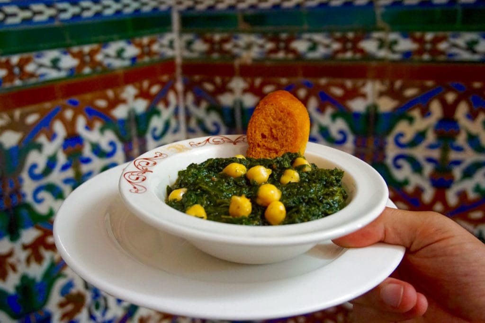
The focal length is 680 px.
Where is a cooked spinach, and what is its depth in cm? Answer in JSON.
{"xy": [294, 195], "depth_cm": 40.4}
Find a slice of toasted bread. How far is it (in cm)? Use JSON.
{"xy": [278, 126], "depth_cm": 46.1}
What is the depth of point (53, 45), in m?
0.559
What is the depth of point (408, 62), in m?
0.600
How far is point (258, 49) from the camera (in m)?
0.658
